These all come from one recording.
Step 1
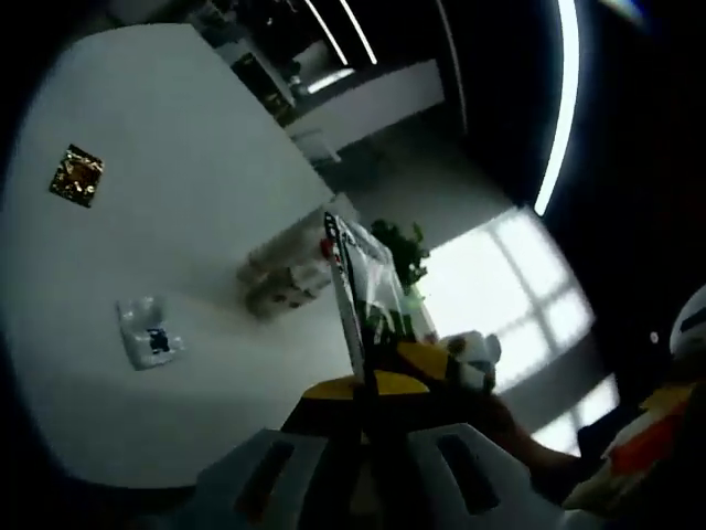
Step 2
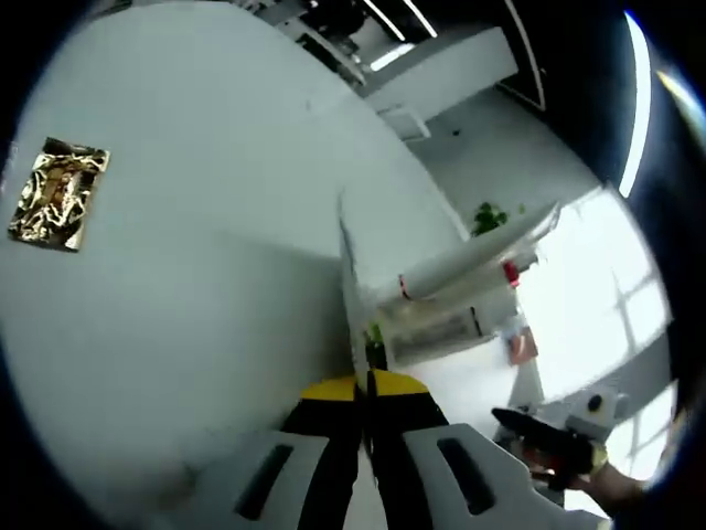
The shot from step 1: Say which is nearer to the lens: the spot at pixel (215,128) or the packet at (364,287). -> It's the packet at (364,287).
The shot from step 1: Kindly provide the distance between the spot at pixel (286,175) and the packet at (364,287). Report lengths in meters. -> Roughly 0.710 meters in a straight line.
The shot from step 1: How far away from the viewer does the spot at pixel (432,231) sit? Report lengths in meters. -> 2.726 meters from the camera.
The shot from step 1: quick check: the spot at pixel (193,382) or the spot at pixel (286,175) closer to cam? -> Pretty sure it's the spot at pixel (193,382).
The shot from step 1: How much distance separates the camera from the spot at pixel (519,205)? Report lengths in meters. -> 2.419 meters or so.
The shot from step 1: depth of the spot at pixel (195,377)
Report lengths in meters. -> Maybe 0.167 meters.
